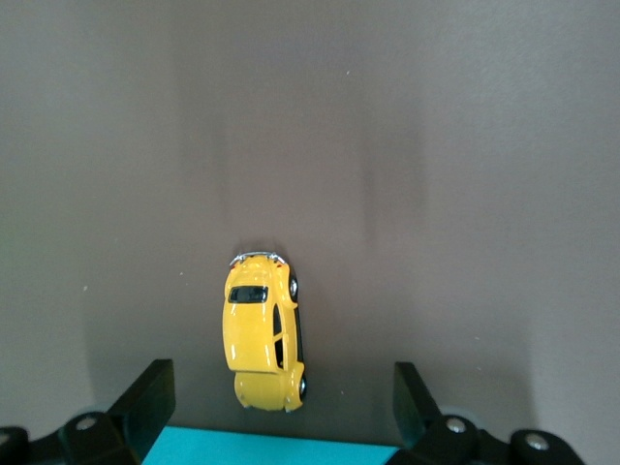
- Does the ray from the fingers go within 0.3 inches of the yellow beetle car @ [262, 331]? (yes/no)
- no
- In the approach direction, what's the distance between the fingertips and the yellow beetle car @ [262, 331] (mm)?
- approximately 57 millimetres
